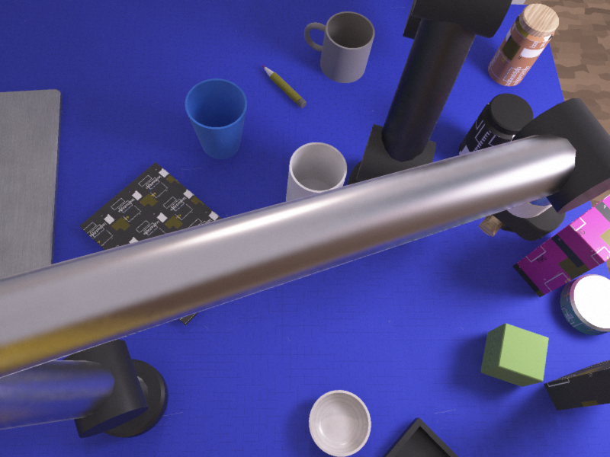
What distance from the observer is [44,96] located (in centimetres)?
82.6

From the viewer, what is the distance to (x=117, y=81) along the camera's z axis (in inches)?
33.98

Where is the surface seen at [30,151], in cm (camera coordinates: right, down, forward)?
(-41.7, -11.8, 78.5)

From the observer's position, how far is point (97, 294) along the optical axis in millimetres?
288

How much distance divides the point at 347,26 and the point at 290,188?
13.28 inches

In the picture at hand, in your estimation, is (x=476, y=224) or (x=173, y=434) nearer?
(x=173, y=434)

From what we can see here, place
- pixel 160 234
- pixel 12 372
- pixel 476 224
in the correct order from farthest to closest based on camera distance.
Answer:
pixel 476 224, pixel 160 234, pixel 12 372

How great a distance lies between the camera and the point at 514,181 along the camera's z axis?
1.326ft

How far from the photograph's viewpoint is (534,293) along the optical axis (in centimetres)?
77.3

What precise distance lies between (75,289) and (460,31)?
1.506 ft

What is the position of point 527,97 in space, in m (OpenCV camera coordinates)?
(0.396, -0.234, 0.920)

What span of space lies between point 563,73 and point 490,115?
123.3 cm

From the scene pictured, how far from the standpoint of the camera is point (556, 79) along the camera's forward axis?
94.2 cm

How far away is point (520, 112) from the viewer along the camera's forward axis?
0.75 m

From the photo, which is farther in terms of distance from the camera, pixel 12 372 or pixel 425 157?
pixel 425 157

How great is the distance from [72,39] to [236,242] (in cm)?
75.1

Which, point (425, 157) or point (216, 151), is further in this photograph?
point (216, 151)

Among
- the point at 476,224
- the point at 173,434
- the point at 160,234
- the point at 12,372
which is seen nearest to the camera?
the point at 12,372

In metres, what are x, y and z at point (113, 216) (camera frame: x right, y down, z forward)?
(-0.279, -0.017, 0.756)

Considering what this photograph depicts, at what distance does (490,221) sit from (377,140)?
0.608 ft

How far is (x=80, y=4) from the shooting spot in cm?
92.1

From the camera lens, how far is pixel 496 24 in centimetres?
52.2

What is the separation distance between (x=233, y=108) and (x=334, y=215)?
49.7cm
